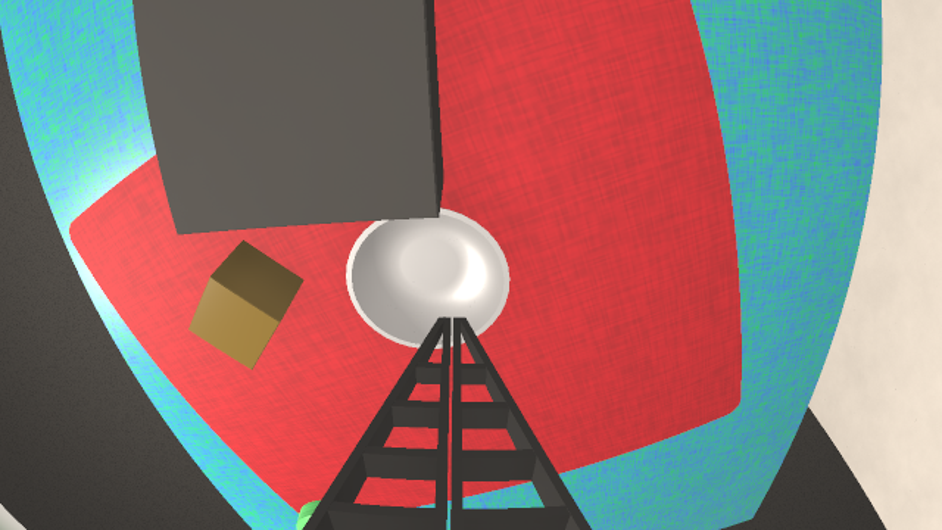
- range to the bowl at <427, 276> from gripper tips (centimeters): 11.3
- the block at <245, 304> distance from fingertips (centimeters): 13.3
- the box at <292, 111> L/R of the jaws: left
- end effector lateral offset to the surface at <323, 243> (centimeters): 7.7 left
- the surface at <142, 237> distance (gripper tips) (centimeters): 23.8
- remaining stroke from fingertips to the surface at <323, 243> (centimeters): 10.9
